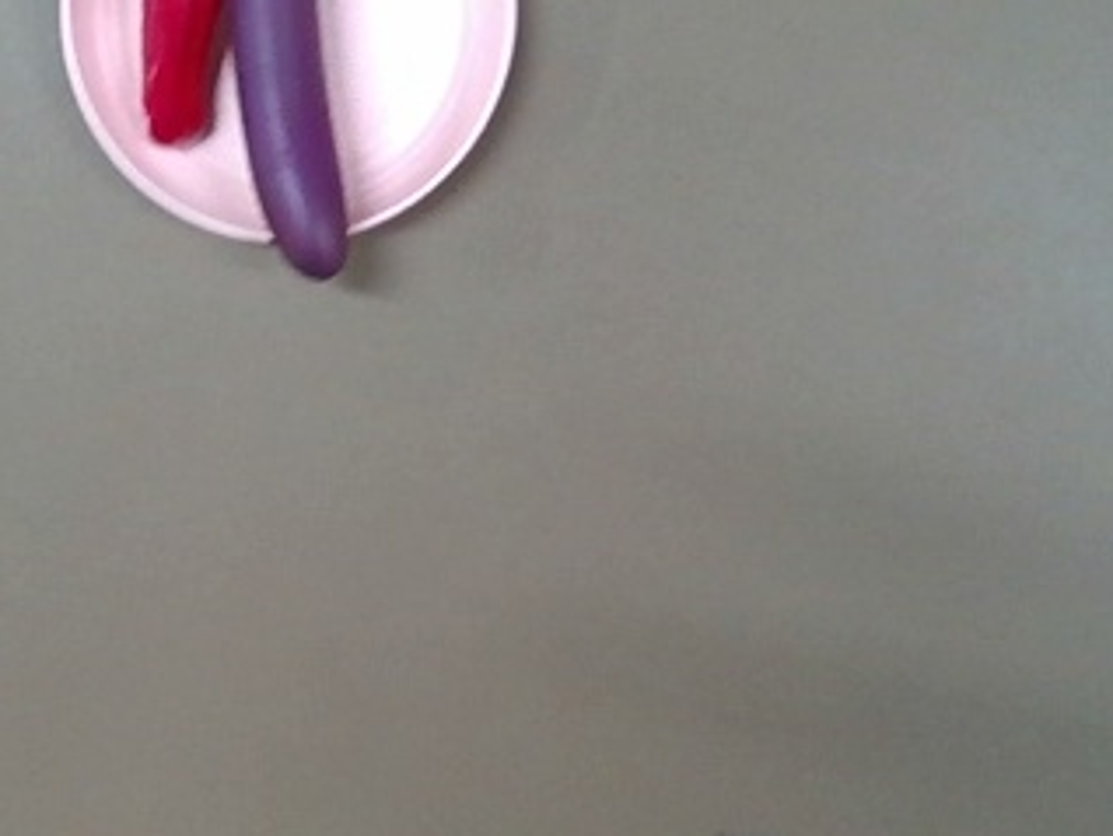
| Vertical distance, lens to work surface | 623 millimetres. |
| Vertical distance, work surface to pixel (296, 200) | 53 millimetres. |
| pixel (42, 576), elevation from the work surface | 0 millimetres. |
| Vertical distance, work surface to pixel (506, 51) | 20 millimetres. |
